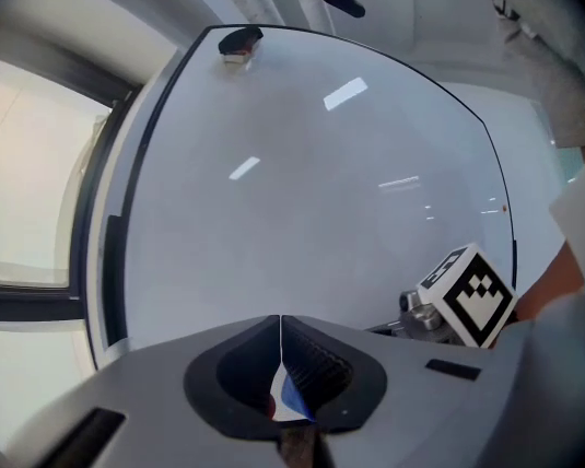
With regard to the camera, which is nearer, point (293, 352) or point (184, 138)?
point (293, 352)

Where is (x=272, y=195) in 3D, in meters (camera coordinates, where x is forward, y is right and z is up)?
(0.212, -0.026, 0.051)

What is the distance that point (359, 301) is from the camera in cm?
21.3

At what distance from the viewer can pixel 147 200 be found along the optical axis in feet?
0.611

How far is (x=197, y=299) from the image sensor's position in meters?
0.182

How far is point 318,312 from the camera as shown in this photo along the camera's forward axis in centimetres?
20.3

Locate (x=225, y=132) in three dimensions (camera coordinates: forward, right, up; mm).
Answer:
(212, -98, 151)

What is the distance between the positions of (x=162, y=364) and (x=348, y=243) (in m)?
0.221

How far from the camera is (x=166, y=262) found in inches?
7.14

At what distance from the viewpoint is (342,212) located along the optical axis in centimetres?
22.5

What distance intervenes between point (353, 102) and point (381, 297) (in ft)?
1.132

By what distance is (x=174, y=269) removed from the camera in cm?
18.2

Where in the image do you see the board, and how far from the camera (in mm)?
(308, 184), 222 mm

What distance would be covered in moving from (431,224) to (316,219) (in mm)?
227

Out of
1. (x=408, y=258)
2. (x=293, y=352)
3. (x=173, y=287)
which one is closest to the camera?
(x=293, y=352)

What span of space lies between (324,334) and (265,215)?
6.27 inches

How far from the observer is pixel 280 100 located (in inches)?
9.12
